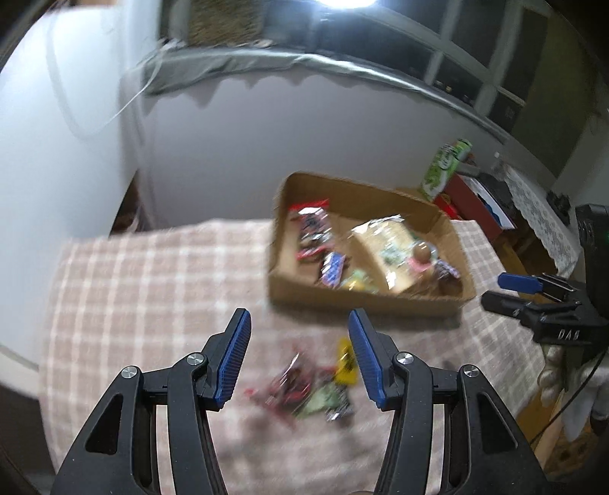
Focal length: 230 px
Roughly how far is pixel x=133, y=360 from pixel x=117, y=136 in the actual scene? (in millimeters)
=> 537 mm
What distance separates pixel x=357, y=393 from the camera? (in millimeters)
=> 202 mm
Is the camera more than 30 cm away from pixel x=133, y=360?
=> no
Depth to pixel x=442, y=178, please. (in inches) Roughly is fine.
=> 31 in
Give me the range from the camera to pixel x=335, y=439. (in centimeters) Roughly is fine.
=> 17 cm
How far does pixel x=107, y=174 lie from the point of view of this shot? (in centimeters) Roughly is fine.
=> 38 cm
